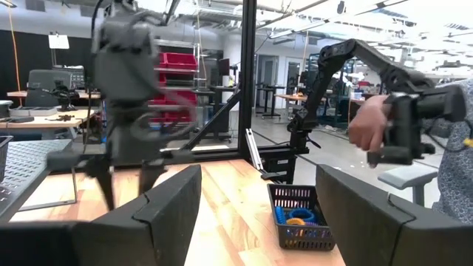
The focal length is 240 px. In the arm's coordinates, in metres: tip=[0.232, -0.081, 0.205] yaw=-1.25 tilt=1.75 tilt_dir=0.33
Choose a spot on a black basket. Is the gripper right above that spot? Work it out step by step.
Black basket: at (306, 237)
Where the gripper would land: below the picture
Error right in the picture ≈ 0.097 m
Error up in the picture ≈ 0.239 m
Picture right, in the arm's axes = (cos(yaw), sin(yaw)) = (cos(-1.25), sin(-1.25)) = (0.315, -0.949)
Picture up, in the arm's axes = (-sin(yaw), cos(yaw)) = (0.949, 0.315)
Move = error right × picture right + error up × picture up = 0.097 × (0.315, -0.949) + 0.239 × (0.949, 0.315) = (0.257, -0.017) m
Goal = tip + move = (0.232, -0.081) + (0.257, -0.017) = (0.489, -0.098) m
Distance to move = √(0.257² + (-0.017)²) = 0.258 m
Lined up (within 0.02 m)? 0.258 ≥ 0.02, so no
